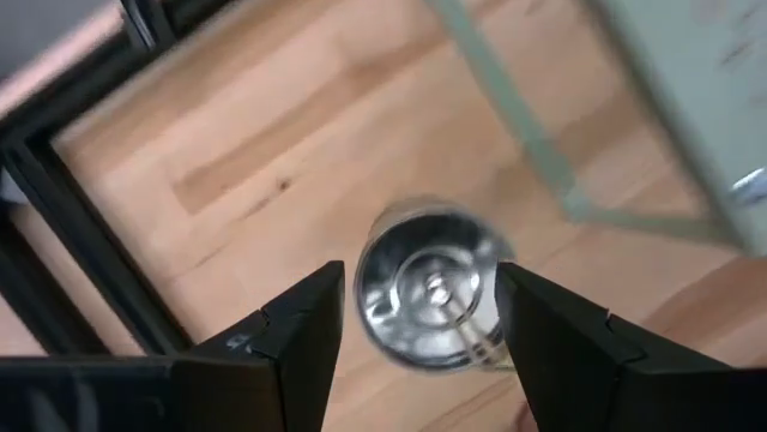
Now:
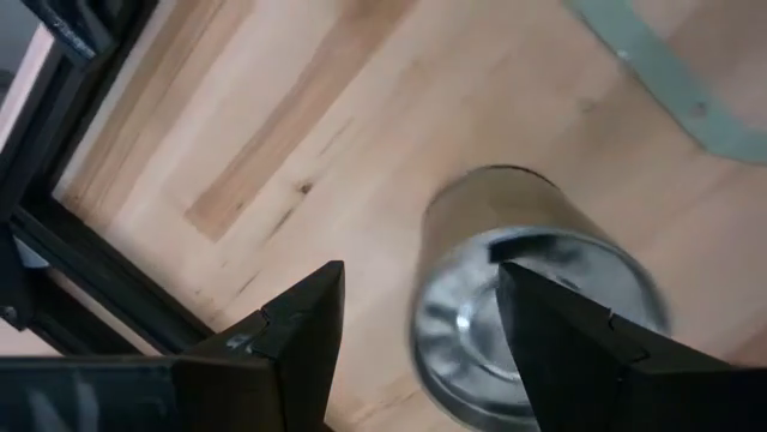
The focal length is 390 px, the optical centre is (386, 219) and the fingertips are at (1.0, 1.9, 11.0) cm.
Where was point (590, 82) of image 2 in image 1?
[499, 155]
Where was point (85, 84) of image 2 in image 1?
[131, 63]
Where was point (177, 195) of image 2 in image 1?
[172, 168]
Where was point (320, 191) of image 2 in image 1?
[296, 189]
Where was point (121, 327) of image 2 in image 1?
[74, 276]
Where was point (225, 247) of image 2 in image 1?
[200, 221]
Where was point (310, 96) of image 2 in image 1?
[307, 117]
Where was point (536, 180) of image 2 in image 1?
[457, 208]
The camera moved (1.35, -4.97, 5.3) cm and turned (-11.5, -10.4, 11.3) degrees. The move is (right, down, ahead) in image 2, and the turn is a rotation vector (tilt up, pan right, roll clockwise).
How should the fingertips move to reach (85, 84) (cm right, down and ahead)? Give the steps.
Match in image 1: (131, 63)
Lens distortion: small
Corrected for the turn = (131, 63) rotated by (11.5, 10.4, -11.3) degrees = (173, 34)
Disparity in x = 173 - 85 = 88 px
Pixels from centre = 173 - 386 = -213 px
Depth = (focal length * move right - pixels from centre * move ahead) / disparity = (390 * 1.35 - (-213) * 5.3) / 88 = (526.5 - (-1128.9)) / 88 = 1655.4 / 88 = 18.8 cm
Right of the camera: about -14.7 cm
Down from the camera: about -6.6 cm
Offset = (right, down, depth) - fingertips = (-14.7, -6.6, 18.8) - (1.0, 1.9, 11.0) = (-15.7, -8.5, 7.8) cm
If I closed now, would that point be between the fingertips? no
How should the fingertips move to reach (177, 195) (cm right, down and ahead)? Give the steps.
Match in image 1: (172, 168)
Lens distortion: small
Corrected for the turn = (172, 168) rotated by (11.5, 10.4, -11.3) degrees = (238, 128)
Disparity in y = 128 - 195 = -67 px
Pixels from centre = 128 - 219 = -91 px
Depth = (focal length * move down - pixels from centre * move ahead) / disparity = (390 * (-4.97) - (-91) * 5.3) / (-67) = (-1938.3 - (-482.3)) / (-67) = -1456 / (-67) = 21.7 cm
Right of the camera = (x - centre x) * depth / focal length = (177 - 386) * 21.7 / 390 = -11.6 cm
Down from the camera = (y - centre y) * depth / focal length = (195 - 219) * 21.7 / 390 = -1.3 cm
Offset = (right, down, depth) - fingertips = (-11.6, -1.3, 21.7) - (1.0, 1.9, 11.0) = (-12.6, -3.2, 10.7) cm
If I closed now, would that point be between the fingertips? no
